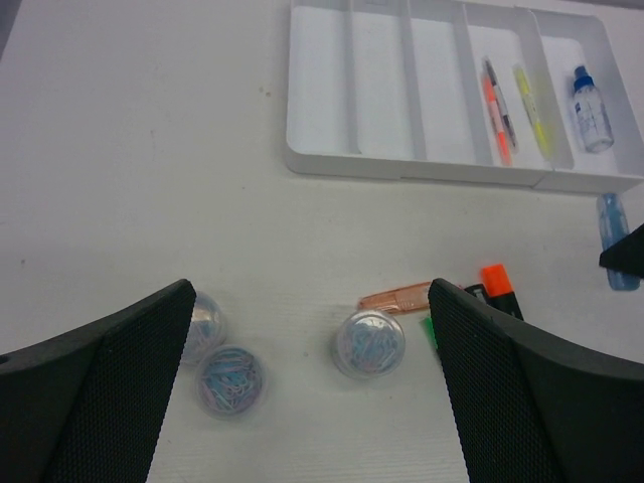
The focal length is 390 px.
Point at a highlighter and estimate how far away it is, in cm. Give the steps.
Position in the image: (495, 277)
Opposite edges: (489, 298), (512, 290)
Size in pixels = √((512 - 489)² + (298 - 290)²) = 24 px
True size ≈ 2.5 cm
Distance = focal length × true size / size in pixels = 390 × 2.5 / 24 = 40.6 cm
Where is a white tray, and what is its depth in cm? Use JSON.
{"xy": [387, 103], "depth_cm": 49.3}
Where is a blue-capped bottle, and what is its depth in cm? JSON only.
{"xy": [596, 131], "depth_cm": 49.7}
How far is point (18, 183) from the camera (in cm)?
39.7
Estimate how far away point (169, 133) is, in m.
0.44
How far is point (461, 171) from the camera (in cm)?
44.9
